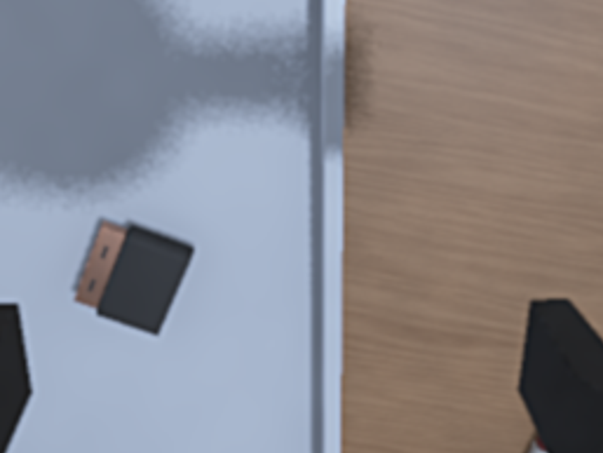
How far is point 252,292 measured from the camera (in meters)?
0.279

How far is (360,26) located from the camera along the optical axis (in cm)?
24.0

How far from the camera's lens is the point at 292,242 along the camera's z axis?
270 millimetres

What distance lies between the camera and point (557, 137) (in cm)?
25.9

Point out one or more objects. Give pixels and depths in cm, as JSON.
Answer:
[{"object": "plug", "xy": [134, 275], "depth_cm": 26.5}]

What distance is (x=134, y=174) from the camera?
0.842ft

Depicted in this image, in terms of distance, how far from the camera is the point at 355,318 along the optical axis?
0.289 m

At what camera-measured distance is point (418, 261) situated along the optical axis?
0.279m
